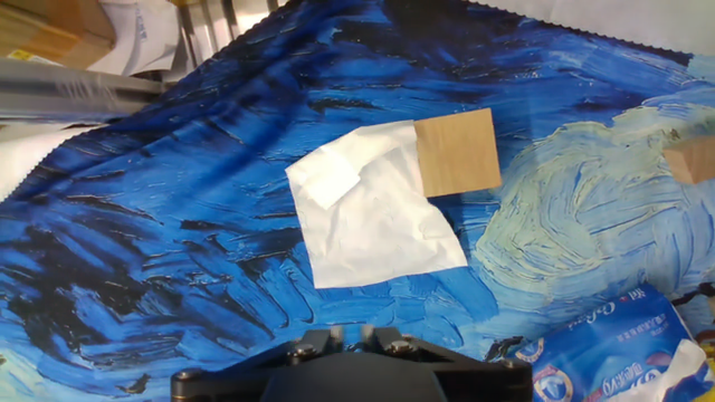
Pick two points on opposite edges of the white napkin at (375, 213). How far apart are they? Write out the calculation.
Real size ≈ 13.5 cm
Edges: (354, 131), (392, 278)
Size in pixels = sqrt((392 - 354)^2 + (278 - 131)^2) = 152 px
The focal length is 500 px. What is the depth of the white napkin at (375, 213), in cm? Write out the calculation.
Depth = focal length * real size / size in pixels = 500 * 13.5 / 152 = 44.4 cm
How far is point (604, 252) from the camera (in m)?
0.44
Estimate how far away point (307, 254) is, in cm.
45.9
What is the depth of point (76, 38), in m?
0.39
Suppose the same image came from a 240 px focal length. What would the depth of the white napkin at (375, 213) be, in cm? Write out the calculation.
Depth = focal length * real size / size in pixels = 240 * 13.5 / 152 = 21.3 cm
